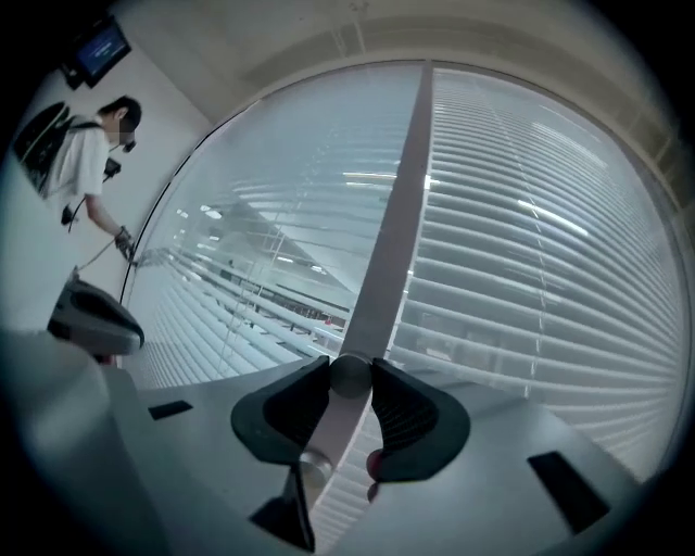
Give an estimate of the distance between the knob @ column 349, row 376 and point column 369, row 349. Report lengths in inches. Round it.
1

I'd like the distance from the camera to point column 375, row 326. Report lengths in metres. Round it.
0.12

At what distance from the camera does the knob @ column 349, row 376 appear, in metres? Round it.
0.10

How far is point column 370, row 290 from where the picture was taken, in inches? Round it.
5

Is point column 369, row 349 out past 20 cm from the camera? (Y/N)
N.

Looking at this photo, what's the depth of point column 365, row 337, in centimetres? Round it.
11

